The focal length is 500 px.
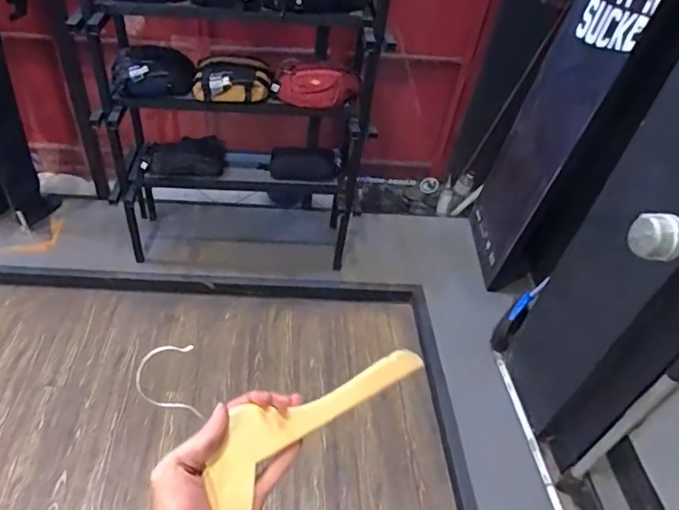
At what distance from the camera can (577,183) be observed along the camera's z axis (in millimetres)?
1734

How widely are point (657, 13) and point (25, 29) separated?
6.535ft

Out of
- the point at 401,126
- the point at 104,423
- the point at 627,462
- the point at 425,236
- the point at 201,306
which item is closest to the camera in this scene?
the point at 627,462

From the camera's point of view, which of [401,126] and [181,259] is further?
[401,126]

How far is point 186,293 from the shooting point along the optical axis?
2.00m

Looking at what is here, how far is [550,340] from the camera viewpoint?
1.59m

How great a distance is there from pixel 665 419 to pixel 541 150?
96.6 cm

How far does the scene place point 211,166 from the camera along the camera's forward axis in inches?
72.99

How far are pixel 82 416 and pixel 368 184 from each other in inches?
59.65

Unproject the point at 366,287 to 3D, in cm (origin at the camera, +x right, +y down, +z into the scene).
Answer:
(11.0, 13.4, 210.4)

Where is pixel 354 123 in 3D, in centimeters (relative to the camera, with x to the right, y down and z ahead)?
(4.6, -43.1, 164.7)

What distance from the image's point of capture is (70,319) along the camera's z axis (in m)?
1.83

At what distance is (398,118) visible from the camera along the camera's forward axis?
2.72m

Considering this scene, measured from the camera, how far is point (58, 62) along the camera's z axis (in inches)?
78.09

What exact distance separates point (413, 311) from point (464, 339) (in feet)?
0.78

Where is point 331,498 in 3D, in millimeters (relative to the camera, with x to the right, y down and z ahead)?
(-27, 725, 1492)

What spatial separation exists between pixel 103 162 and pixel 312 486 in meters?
1.52

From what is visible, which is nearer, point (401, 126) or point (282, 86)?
point (282, 86)

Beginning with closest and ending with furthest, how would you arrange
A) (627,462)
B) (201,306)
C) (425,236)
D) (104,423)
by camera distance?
(627,462)
(104,423)
(201,306)
(425,236)

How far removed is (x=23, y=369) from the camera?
5.445 feet

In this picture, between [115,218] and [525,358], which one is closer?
[525,358]

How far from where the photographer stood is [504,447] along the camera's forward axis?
63.31 inches

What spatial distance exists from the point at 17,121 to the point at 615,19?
81.43 inches
